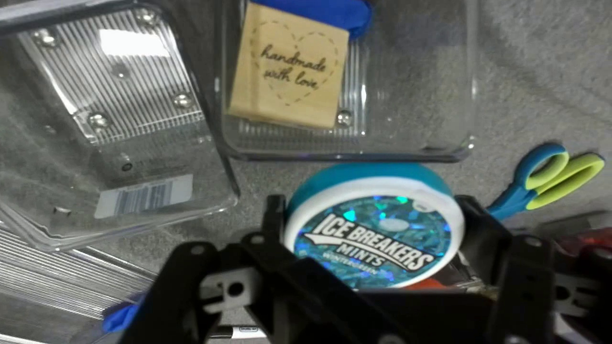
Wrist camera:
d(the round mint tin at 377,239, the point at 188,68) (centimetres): 14.3
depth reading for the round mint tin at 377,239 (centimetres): 14.6
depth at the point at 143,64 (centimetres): 19.5
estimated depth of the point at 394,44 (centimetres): 22.0
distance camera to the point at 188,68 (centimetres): 20.3
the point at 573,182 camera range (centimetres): 35.1
